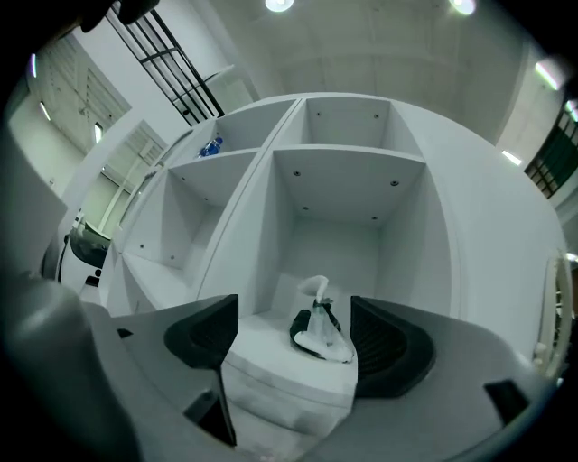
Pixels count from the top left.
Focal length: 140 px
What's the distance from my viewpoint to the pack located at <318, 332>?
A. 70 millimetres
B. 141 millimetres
B
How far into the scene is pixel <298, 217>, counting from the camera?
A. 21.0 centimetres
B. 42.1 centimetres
B
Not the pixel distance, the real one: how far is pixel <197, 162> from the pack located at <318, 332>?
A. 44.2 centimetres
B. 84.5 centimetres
A
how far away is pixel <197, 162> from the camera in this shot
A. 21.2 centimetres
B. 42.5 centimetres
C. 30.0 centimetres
C
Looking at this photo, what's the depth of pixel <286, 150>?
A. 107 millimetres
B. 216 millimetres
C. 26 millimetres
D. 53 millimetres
B
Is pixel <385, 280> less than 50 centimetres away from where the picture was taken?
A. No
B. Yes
B
